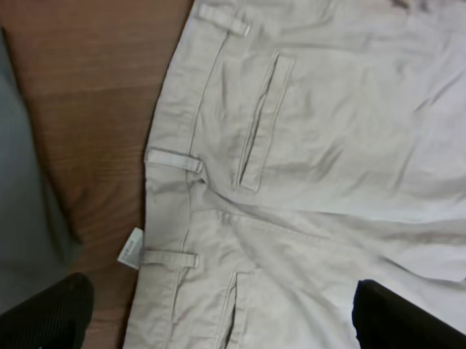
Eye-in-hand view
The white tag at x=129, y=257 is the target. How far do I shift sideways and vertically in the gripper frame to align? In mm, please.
96 to the left / 138 down
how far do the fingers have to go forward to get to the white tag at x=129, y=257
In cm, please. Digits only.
17.9
